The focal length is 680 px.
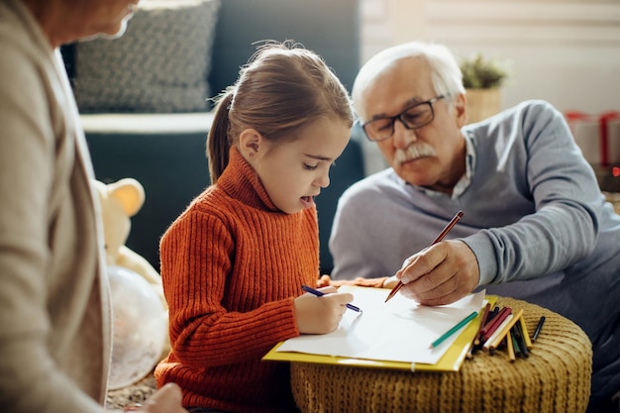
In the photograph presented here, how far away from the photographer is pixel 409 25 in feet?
11.3

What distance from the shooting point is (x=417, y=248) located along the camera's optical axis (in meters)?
1.71

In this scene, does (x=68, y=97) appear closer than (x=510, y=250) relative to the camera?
Yes

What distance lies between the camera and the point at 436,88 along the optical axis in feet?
5.47

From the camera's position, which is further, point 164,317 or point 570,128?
point 570,128

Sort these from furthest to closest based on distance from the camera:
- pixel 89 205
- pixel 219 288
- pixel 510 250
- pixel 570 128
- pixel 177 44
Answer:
pixel 570 128, pixel 177 44, pixel 510 250, pixel 219 288, pixel 89 205

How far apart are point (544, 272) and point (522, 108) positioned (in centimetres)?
54

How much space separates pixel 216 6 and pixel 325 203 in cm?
110

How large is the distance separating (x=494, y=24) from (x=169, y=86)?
1853mm

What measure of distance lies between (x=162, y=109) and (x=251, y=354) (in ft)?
6.40

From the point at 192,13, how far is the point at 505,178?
1.68 meters

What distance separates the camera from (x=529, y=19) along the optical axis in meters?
3.65

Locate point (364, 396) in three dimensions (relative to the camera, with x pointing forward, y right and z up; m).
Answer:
(0.88, 0.07, -0.25)

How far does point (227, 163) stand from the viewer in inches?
47.3

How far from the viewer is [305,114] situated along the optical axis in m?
1.08

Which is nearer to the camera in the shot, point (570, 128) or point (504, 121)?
point (504, 121)

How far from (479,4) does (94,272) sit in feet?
11.0

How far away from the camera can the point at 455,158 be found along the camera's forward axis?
171cm

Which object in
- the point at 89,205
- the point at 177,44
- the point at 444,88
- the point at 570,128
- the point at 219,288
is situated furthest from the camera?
the point at 570,128

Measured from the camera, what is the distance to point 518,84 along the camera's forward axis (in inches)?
145

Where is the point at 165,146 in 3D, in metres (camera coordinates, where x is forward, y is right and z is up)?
(2.33, -0.49, 0.21)

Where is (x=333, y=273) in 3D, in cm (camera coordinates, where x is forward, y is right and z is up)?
(189, 6, -19)

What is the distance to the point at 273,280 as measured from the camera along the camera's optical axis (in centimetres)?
112
